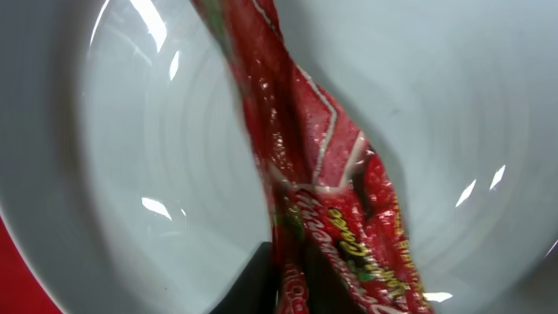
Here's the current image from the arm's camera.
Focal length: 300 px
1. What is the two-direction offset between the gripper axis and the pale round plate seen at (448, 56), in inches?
right by 1.8 inches / up by 2.3 inches
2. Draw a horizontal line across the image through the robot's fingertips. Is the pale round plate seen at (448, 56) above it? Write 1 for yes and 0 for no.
1
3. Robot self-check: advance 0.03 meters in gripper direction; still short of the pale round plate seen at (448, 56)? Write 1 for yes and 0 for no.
0
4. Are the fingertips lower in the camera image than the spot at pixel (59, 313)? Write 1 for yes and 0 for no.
0
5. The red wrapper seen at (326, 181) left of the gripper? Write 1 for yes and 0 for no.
0
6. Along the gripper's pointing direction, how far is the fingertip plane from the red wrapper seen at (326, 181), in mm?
5 millimeters
